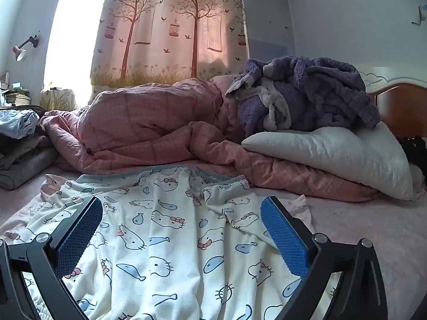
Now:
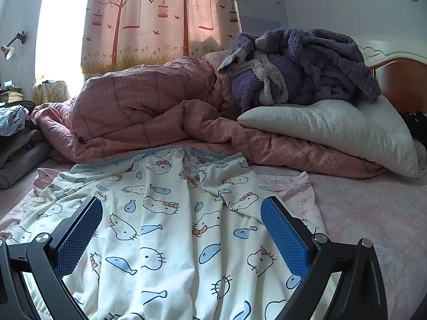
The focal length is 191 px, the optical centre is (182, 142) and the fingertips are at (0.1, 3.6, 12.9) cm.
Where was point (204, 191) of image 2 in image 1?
[208, 209]
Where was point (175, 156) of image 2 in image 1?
[181, 175]
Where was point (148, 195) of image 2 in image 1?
[156, 210]
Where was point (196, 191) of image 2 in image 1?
[201, 209]
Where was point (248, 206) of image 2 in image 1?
[249, 224]
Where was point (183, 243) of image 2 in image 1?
[190, 254]
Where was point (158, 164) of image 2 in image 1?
[165, 182]
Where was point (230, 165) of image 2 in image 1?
[233, 186]
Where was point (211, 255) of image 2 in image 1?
[215, 266]
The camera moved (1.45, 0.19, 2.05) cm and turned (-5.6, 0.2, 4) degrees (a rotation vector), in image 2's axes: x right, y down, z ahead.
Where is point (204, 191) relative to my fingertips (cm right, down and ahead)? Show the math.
Match in image 1: (208, 209)
Lens distortion: small
Corrected for the turn = (208, 209) rotated by (5.6, -0.2, -4) degrees = (210, 187)
Shift in x = 210 - 204 = 6 px, too small to triangulate
Depth: about 28.3 cm
Right of the camera: about 3.4 cm
Down from the camera: about 7.5 cm
From the fingertips = (right, down, depth) - fingertips = (3.4, 7.5, 28.3) - (0.1, 3.6, 12.9) = (3.3, 3.9, 15.4) cm
Would closing now pinch that exact spot? no
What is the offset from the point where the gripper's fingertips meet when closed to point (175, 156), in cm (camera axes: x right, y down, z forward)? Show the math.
Match in image 1: (181, 175)
Lens distortion: small
Corrected for the turn = (181, 175) rotated by (5.6, -0.2, -4) degrees = (182, 156)
Shift in x = 182 - 175 = 7 px, too small to triangulate
Depth: about 36.1 cm
Right of the camera = (x - centre x) * depth / focal length = (175 - 182) * 36.1 / 191 = -1.3 cm
Down from the camera = (y - centre y) * depth / focal length = (156 - 142) * 36.1 / 191 = 2.6 cm
From the fingertips = (right, down, depth) - fingertips = (-1.3, 2.6, 36.1) - (0.1, 3.6, 12.9) = (-1.4, -1.0, 23.2) cm
Would closing now pinch that exact spot? no
